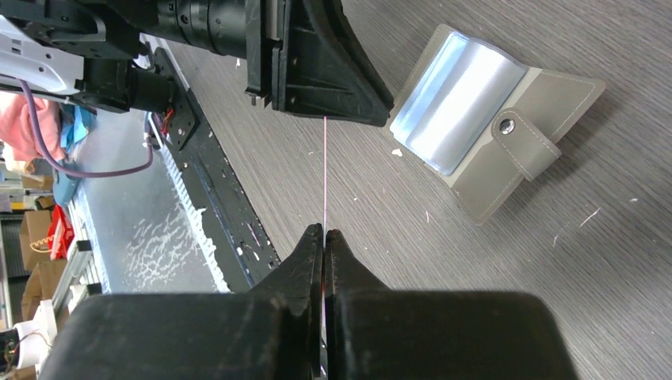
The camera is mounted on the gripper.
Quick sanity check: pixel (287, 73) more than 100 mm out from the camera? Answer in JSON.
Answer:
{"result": true}
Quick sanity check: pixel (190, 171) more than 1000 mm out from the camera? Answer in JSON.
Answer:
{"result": false}
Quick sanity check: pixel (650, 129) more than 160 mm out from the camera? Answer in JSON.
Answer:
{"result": true}
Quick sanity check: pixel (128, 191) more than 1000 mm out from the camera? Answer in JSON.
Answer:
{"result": false}
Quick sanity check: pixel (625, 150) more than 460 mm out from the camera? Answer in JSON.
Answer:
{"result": false}
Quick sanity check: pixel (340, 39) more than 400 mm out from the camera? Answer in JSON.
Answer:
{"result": false}
